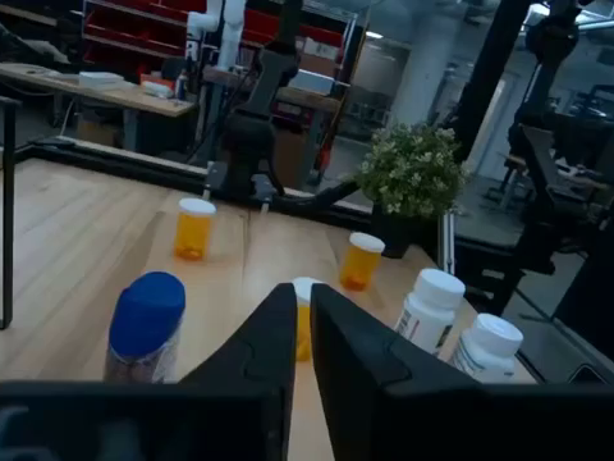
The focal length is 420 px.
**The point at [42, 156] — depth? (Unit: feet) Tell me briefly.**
2 feet from the camera.

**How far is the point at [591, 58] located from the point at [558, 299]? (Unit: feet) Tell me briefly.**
About 10 feet apart.

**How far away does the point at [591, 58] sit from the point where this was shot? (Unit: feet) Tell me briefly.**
16 feet, roughly.

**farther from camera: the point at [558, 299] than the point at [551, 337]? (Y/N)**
Y

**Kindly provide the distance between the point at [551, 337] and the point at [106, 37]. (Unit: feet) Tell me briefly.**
Straight line: 17 feet.

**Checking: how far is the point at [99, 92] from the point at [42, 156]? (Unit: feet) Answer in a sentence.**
It comes to 5 feet.

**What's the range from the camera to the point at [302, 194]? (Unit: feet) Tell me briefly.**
Approximately 3 feet.

